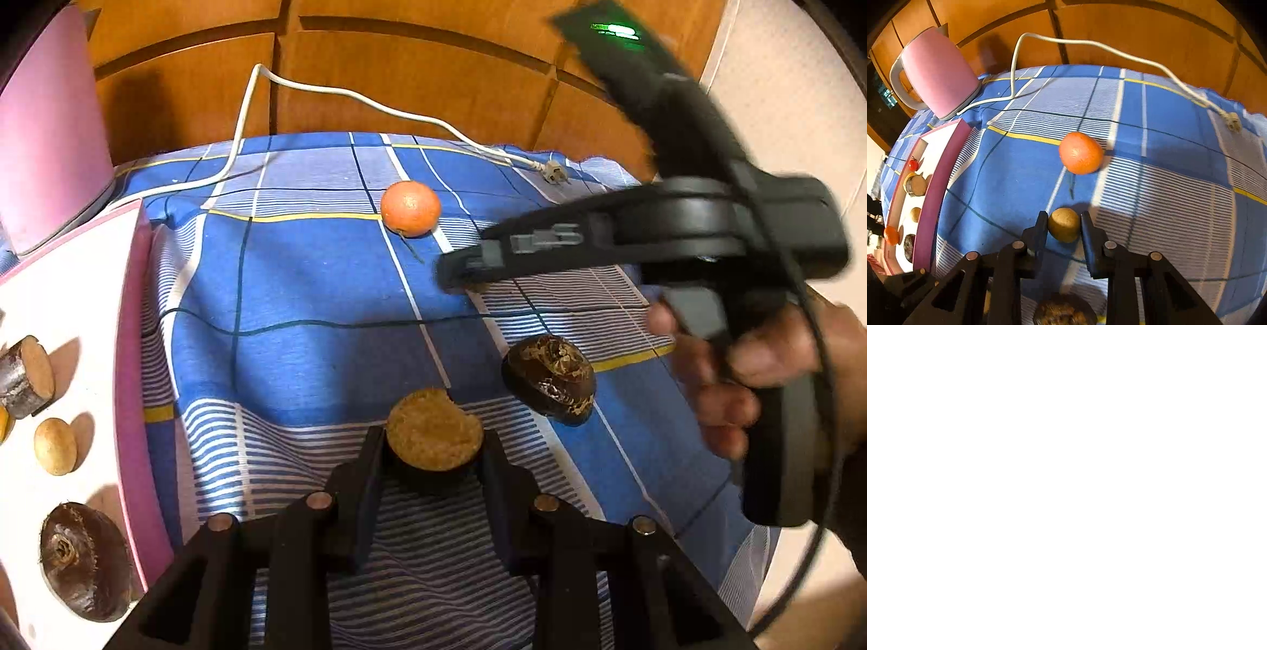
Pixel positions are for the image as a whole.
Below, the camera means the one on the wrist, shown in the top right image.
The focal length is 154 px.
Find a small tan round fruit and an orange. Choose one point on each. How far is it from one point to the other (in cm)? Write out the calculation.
Small tan round fruit: pixel (1064, 226), depth ≈ 10.7 cm
Orange: pixel (1081, 153), depth ≈ 12.4 cm
Difference across the image ≈ 5.6 cm
Depth difference = 12.4 − 10.7 = 1.7 cm
Total distance = √(difference across the image² + depth difference²) = √(5.6² + 1.7²) = 5.9 cm
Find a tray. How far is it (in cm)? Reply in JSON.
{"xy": [939, 180], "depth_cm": 15.3}
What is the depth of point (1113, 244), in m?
0.076
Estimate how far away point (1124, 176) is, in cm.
13.9
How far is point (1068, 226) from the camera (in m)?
0.107
